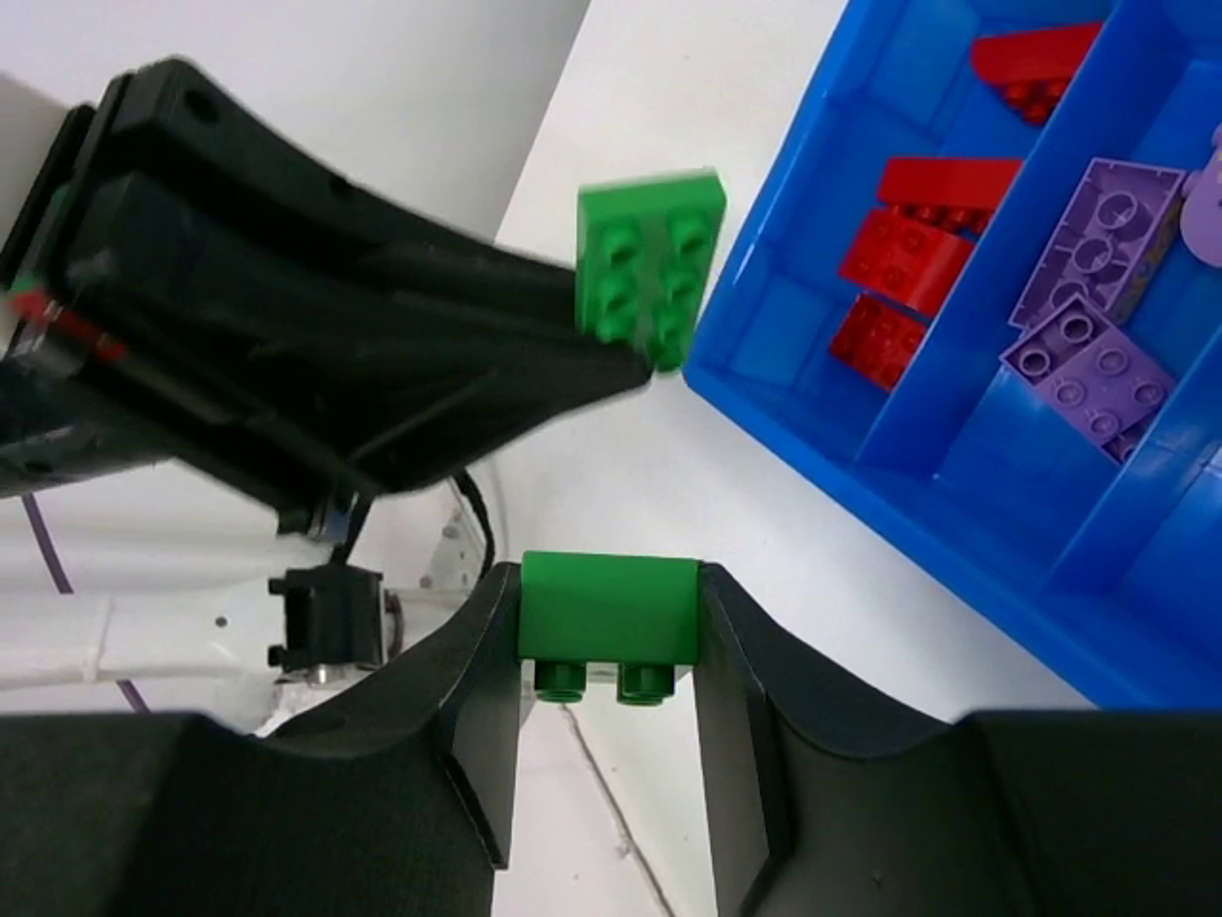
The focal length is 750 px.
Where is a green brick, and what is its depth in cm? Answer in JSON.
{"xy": [646, 234], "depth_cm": 16.3}
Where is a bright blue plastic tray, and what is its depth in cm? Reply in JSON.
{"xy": [1089, 554], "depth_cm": 23.6}
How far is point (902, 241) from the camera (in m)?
0.310
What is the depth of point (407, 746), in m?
0.062
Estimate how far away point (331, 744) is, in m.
0.063
